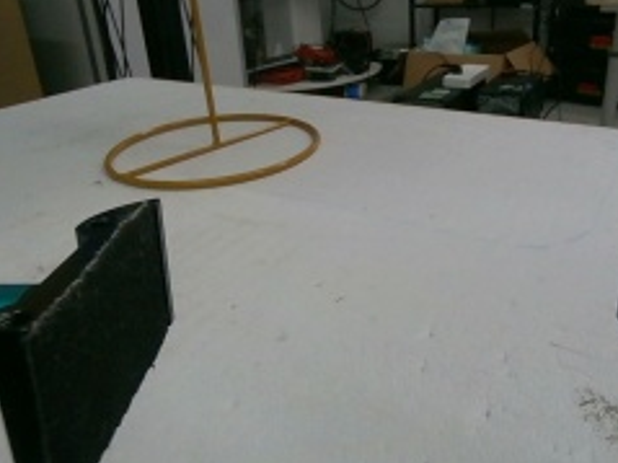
Operator: distance from the surface at (x=9, y=169) to the tabletop at (x=409, y=324)?
Robot: Roughly 34.2 cm in a straight line.
Operator: Is the distance from the camera to the tabletop at (x=409, y=324) greater than the distance to the stand at (x=213, y=151)? Reply YES or NO.
Robot: NO
Operator: How much more depth does the surface at (x=477, y=107) have than the surface at (x=495, y=371)?
Robot: The surface at (x=477, y=107) sits 150.7 cm further back.
Operator: the camera and the surface at (x=9, y=169) less than 20 cm apart? Reply YES or NO.
Robot: NO
Operator: How far is the surface at (x=544, y=9) from where the picture was taken?
Robot: The surface at (x=544, y=9) sits about 265.4 cm away.
Operator: I'd like the distance from the camera to the surface at (x=502, y=27).
Robot: 278.5 cm, roughly.
